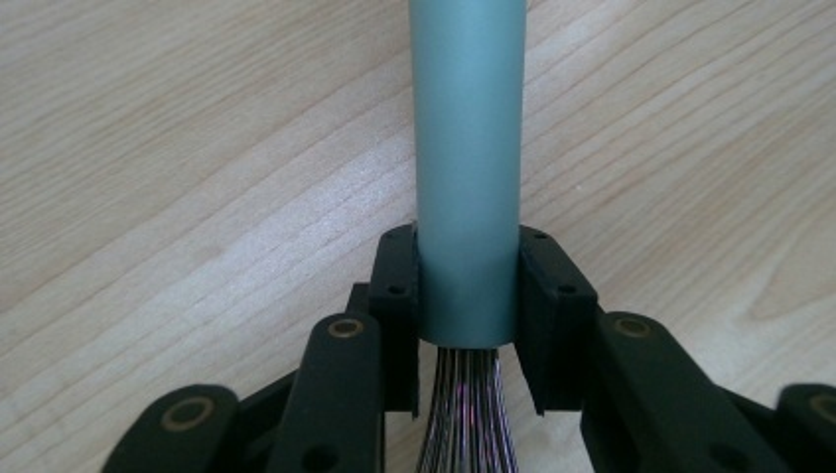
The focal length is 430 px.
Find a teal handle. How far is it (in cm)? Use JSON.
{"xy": [468, 32], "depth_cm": 7.7}
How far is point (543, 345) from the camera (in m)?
0.079
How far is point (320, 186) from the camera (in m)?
0.133
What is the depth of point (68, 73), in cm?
13.4
